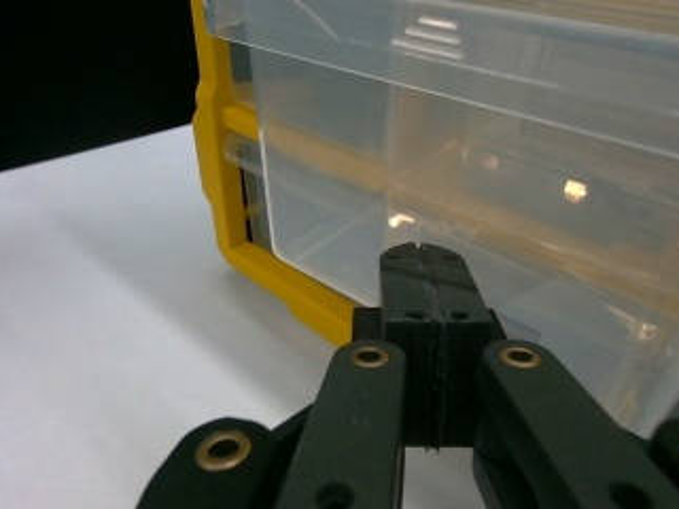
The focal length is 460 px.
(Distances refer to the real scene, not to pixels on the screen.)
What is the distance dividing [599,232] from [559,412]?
0.363 feet

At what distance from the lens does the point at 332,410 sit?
0.062m

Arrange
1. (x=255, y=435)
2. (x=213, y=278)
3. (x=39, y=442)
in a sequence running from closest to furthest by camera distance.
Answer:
(x=255, y=435) → (x=39, y=442) → (x=213, y=278)

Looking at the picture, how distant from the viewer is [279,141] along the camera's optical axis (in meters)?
0.241

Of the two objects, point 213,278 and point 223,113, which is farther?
point 213,278

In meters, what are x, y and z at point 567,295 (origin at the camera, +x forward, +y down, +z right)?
(0.163, 0.015, 0.084)

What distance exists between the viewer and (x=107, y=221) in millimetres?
388

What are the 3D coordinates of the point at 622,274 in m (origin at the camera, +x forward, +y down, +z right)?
(0.148, 0.007, 0.096)

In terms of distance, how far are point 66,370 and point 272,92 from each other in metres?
0.186

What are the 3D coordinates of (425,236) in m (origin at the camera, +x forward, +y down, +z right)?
(0.199, -0.008, 0.038)

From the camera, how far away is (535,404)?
61 mm

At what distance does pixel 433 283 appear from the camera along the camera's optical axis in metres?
0.104

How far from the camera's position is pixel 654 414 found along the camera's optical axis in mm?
153

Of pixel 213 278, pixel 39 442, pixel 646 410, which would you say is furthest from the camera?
pixel 213 278

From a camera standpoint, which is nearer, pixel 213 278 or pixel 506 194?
pixel 506 194

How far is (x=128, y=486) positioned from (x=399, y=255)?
167mm

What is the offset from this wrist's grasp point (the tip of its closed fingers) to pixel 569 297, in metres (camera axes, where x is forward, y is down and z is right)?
(0.052, 0.010, 0.066)

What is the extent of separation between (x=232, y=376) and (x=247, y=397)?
0.017 meters

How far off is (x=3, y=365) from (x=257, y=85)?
0.204m

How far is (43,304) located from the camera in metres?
0.305

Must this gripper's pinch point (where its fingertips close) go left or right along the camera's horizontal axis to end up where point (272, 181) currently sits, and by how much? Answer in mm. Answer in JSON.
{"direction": "left", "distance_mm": 54}

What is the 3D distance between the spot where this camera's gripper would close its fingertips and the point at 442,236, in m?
0.087

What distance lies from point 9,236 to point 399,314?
38.2 centimetres

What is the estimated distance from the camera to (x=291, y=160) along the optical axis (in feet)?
0.785

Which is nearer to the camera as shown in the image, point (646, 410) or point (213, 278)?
point (646, 410)

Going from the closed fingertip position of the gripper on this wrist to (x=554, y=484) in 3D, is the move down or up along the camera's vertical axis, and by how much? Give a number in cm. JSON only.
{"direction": "down", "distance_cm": 2.0}

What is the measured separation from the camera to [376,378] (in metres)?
0.069
